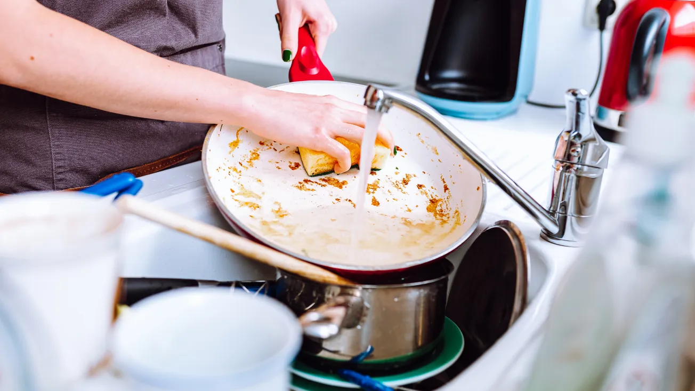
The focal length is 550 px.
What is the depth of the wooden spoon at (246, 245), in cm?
47.6
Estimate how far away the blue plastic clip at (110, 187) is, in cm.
55.3
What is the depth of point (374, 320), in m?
0.525
